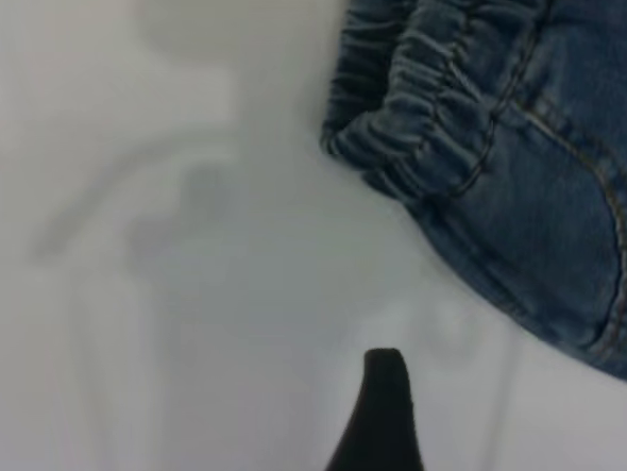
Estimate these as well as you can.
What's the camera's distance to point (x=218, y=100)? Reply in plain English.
Relative to the camera, point (x=218, y=100) sits at a depth of 22.1cm.

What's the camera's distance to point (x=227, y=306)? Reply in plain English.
Relative to the camera, point (x=227, y=306) sits at a depth of 23.1cm.

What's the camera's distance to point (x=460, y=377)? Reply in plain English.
Relative to the camera, point (x=460, y=377) sits at a depth of 24.0cm.

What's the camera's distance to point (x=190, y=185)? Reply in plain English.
Relative to the camera, point (x=190, y=185) sits at a depth of 22.4cm.

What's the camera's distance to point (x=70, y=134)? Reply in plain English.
Relative to the camera, point (x=70, y=134) sits at a depth of 21.8cm.

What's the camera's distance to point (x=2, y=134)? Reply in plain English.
Relative to the camera, point (x=2, y=134) sits at a depth of 21.7cm.

